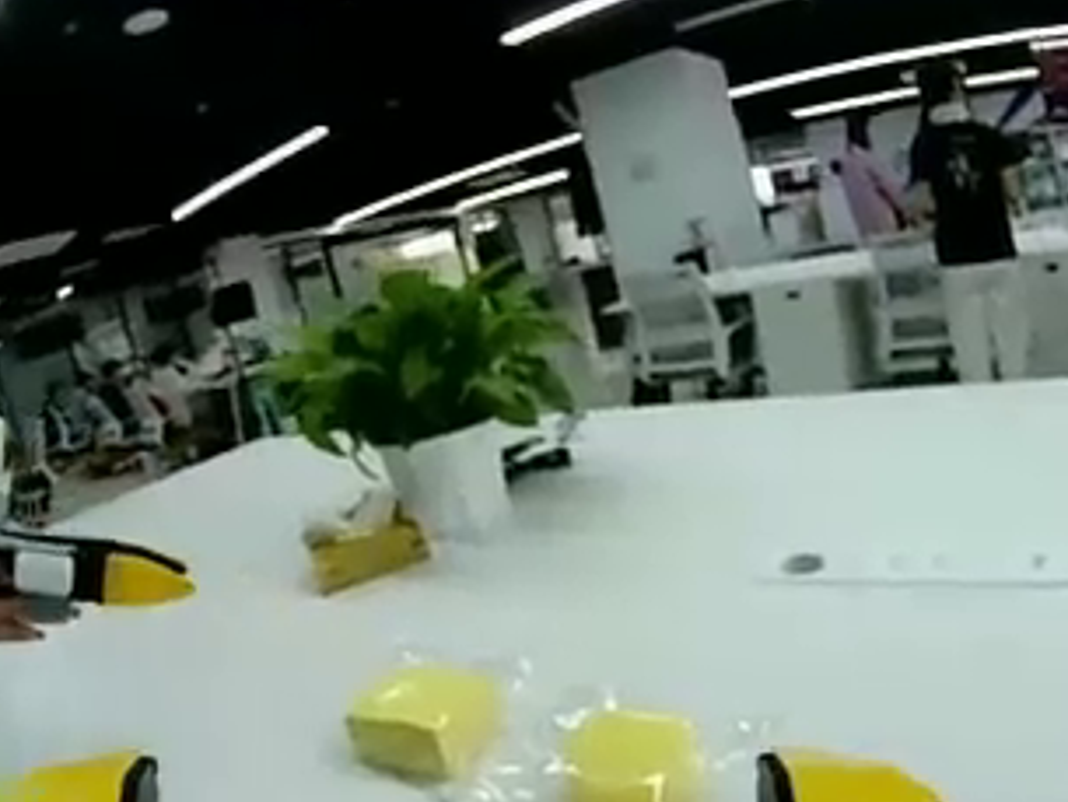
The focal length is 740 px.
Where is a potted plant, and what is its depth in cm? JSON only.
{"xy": [407, 379], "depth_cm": 77.3}
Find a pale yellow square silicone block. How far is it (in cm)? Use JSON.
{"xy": [635, 765], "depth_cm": 35.7}
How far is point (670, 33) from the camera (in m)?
5.007
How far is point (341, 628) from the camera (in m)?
0.709
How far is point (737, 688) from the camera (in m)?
0.451
